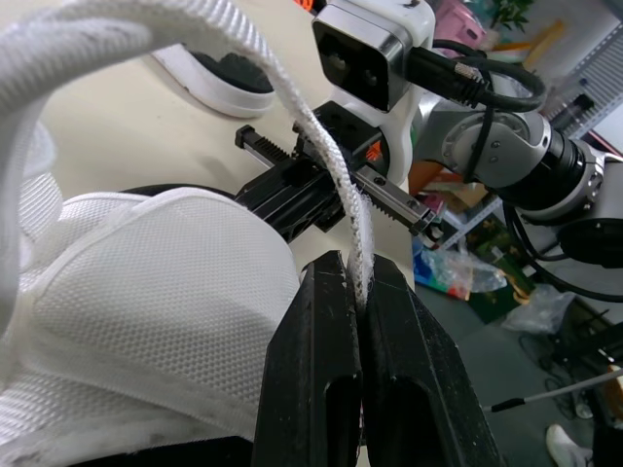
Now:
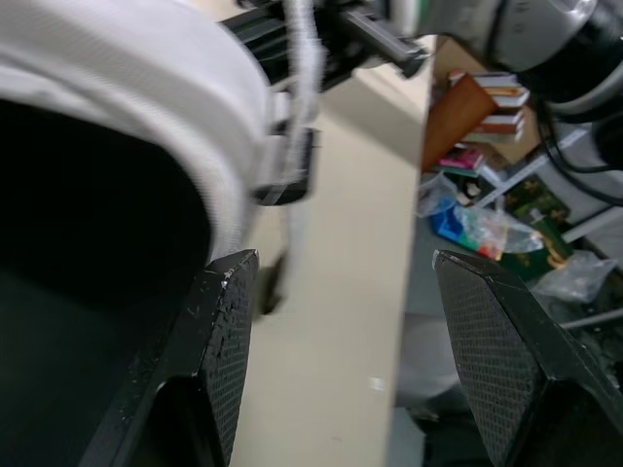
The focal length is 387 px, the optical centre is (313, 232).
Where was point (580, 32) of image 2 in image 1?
[541, 160]
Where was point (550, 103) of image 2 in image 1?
[520, 209]
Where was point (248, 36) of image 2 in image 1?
[267, 211]
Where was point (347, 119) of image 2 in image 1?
[340, 234]
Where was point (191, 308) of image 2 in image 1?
on the gripper
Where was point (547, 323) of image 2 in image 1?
on the gripper
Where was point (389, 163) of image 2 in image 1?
hidden
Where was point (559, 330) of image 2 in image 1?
on the gripper
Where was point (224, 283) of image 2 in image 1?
on the gripper
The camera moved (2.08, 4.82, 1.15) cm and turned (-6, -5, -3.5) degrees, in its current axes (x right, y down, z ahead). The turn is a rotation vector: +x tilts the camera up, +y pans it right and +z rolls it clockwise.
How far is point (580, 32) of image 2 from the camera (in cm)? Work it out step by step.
In image 1: (541, 160)
Lens distortion: small
With the camera's turn undone = (541, 160) rotated by (6, 5, 3.5) degrees = (601, 128)
Parallax in y = 128 - 32 = 96 px
Pixels from centre = 128 - 232 = -104 px
Depth = (focal length * move down - pixels from centre * move ahead) / parallax = (387 * 4.82 - (-104) * 1.15) / 96 = (1865.34 - (-119.6)) / 96 = 1984.94 / 96 = 20.7 cm
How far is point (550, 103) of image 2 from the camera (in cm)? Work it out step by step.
In image 1: (520, 209)
Lens distortion: small
With the camera's turn undone = (520, 209) rotated by (6, 5, 3.5) degrees = (571, 180)
Parallax in y = 180 - 103 = 77 px
Pixels from centre = 180 - 232 = -52 px
Depth = (focal length * move down - pixels from centre * move ahead) / parallax = (387 * 4.82 - (-52) * 1.15) / 77 = (1865.34 - (-59.8)) / 77 = 1925.14 / 77 = 25.0 cm
